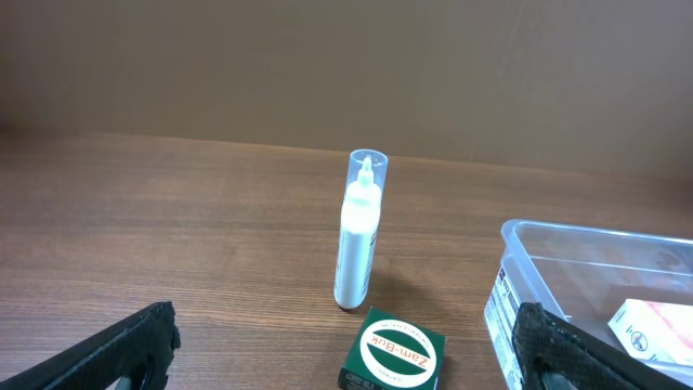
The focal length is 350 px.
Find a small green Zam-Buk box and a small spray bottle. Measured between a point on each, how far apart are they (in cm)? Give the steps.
Small green Zam-Buk box: at (395, 353), depth: about 25.6 cm
Small spray bottle: at (366, 172), depth: about 27.1 cm
Offset across the image: about 13.5 cm
Depth offset = 27.1 - 25.6 = 1.5 cm
Straight-line distance = sqrt(offset across the image^2 + depth offset^2) = sqrt(13.5^2 + 1.5^2) = 13.6 cm
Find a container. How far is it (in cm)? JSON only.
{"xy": [576, 269], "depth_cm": 30.8}
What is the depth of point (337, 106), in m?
0.593
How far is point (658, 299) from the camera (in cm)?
32.0
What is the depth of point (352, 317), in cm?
31.3
